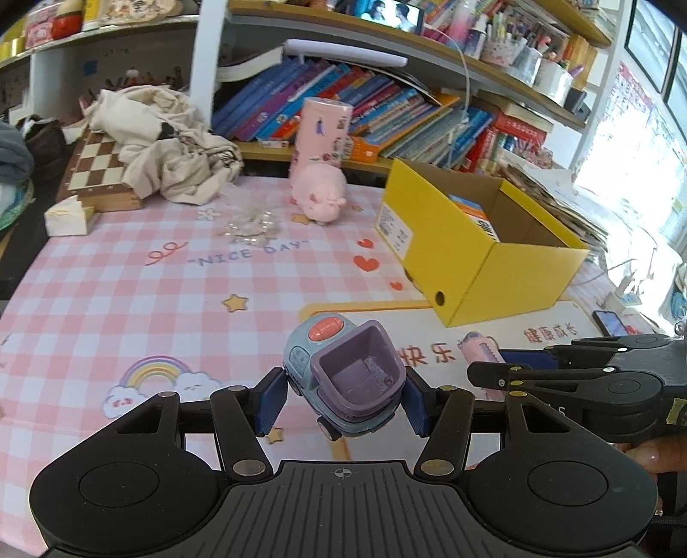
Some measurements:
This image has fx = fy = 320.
Give me the width of the pink pig toy at [318, 186], please. Report lengths in centimeters. A rough figure will do. Just the number. -> 8
Camera distance of the pink pig toy at [318, 186] (centimeters)? A rough figure will do. Just the number. -> 43
